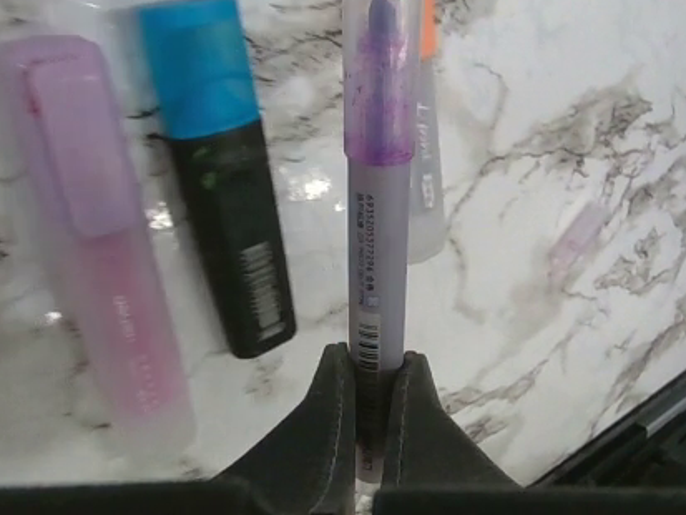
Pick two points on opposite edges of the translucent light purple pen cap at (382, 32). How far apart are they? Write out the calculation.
Actual span: about 1.1 cm
Edge pixels: (344, 30), (419, 35)
Span in pixels = sqrt((419 - 344)^2 + (35 - 30)^2) = 75 px
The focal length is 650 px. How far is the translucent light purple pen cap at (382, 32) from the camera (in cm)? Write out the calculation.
Depth = focal length * actual span / span in pixels = 650 * 1.1 / 75 = 9.5 cm
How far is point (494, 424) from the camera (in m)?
0.34
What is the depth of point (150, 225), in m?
0.18
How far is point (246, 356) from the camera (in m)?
0.20
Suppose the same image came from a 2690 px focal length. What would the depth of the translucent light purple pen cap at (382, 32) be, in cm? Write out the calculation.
Depth = focal length * actual span / span in pixels = 2690 * 1.1 / 75 = 39.5 cm
